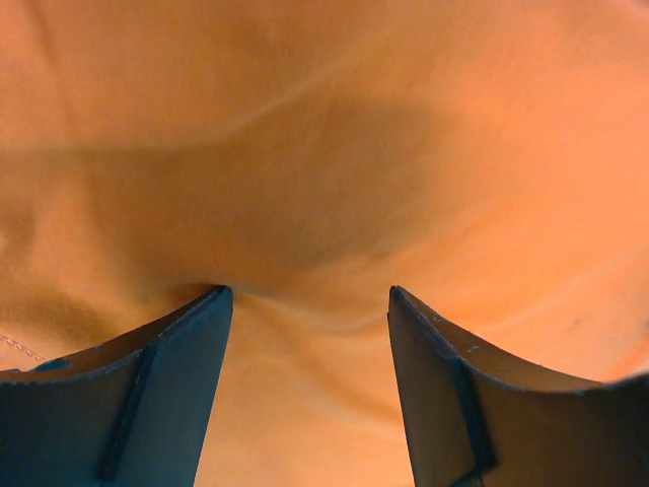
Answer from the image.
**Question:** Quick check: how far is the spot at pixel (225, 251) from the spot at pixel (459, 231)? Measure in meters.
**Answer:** Around 0.101 m.

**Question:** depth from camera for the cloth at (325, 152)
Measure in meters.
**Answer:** Roughly 0.129 m.

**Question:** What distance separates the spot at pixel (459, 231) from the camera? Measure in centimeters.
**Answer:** About 17.4 cm.

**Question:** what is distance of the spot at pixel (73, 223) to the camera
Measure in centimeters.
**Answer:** Roughly 11.5 cm from the viewpoint.

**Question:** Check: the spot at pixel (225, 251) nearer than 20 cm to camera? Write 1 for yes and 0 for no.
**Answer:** 1

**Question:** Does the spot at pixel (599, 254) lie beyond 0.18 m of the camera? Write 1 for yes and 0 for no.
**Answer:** 1

